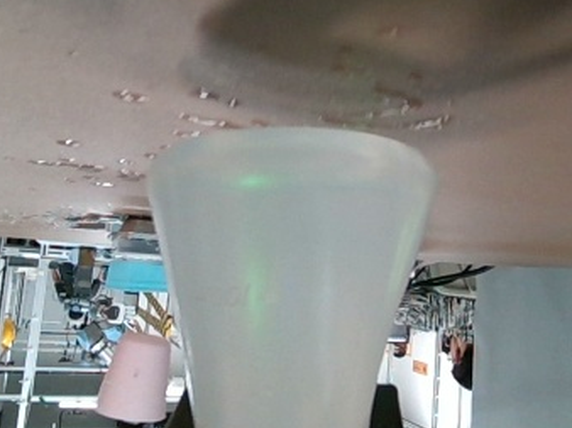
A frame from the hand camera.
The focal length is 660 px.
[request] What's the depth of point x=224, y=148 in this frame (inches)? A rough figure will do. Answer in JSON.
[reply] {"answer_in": 5}
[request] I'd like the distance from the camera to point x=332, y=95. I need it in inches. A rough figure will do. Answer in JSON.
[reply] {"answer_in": 7}
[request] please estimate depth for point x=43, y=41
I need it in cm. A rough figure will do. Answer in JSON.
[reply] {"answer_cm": 15}
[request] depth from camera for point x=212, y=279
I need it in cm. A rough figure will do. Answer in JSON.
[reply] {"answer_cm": 13}
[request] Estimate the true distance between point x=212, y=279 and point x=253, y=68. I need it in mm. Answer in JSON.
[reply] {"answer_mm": 53}
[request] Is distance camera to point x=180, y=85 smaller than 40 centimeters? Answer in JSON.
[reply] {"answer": true}
